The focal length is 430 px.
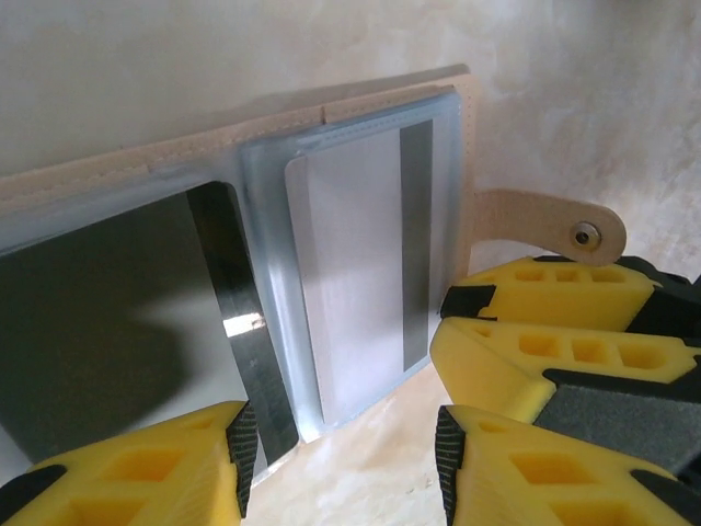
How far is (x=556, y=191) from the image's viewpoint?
0.645 feet

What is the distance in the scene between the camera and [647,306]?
13.3 cm

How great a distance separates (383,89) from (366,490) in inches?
6.32

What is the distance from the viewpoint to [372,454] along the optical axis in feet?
0.587

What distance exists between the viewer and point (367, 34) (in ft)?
0.354

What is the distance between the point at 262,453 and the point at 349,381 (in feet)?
0.114

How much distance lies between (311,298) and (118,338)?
49mm

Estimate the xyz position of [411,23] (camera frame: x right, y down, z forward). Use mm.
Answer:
(18, -65, 115)

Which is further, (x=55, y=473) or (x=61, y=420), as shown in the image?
(x=61, y=420)

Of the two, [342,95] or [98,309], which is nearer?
[98,309]

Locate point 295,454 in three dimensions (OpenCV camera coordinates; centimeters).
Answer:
(-1.7, 6.5, 14.8)

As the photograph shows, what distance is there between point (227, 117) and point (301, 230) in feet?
0.104

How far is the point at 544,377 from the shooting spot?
10.3cm

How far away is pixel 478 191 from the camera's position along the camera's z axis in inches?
6.27

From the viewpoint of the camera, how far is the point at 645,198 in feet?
0.890

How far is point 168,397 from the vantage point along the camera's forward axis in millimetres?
103

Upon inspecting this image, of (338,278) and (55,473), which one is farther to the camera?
(338,278)

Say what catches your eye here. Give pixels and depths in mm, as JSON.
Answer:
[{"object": "card holder", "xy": [383, 99], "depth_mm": 118}, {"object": "grey card", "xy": [351, 286], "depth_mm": 126}]
